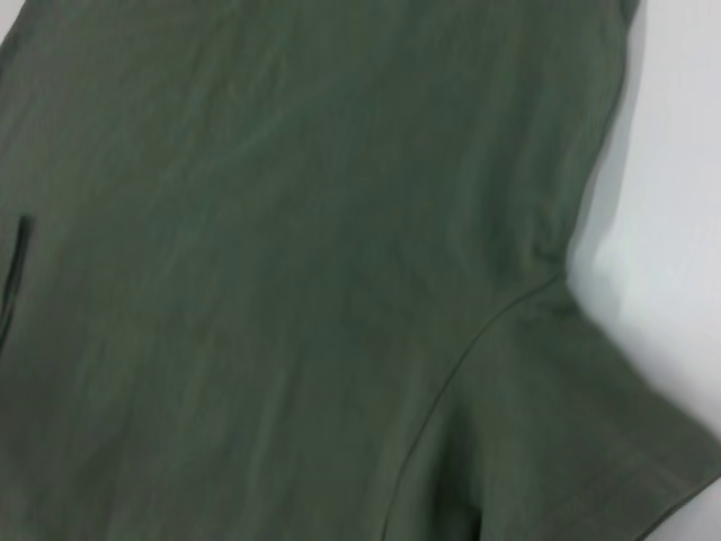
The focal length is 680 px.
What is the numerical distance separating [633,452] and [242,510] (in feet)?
0.589

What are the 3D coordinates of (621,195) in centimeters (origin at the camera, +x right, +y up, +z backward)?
(11.4, 3.4, -30.9)

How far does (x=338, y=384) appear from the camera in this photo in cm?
33.2

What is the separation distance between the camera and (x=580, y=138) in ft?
1.065

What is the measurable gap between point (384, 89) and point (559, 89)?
10.1 cm

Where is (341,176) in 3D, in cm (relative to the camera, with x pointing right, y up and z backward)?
(-1.4, 5.4, -38.2)

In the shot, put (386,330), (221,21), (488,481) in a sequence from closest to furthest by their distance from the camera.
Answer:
1. (488,481)
2. (386,330)
3. (221,21)

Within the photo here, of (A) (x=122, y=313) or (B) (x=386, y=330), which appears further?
(A) (x=122, y=313)

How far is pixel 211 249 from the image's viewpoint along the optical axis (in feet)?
1.328

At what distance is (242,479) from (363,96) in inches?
8.70

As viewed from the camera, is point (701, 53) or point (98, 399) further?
point (98, 399)

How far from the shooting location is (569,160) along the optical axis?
324 millimetres

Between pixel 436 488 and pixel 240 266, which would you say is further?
pixel 240 266

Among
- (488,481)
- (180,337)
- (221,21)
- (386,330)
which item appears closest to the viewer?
(488,481)

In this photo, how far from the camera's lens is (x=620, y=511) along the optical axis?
25.8 cm

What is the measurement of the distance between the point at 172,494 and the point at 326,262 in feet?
0.464

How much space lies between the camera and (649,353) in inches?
10.96

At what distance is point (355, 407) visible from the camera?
1.061ft

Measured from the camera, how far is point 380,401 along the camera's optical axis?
0.319 metres

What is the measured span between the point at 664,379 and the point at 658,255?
5.3 cm

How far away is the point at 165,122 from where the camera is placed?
469mm

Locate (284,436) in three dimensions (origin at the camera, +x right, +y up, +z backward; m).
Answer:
(-0.041, -0.080, -0.334)

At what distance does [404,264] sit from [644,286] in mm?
112
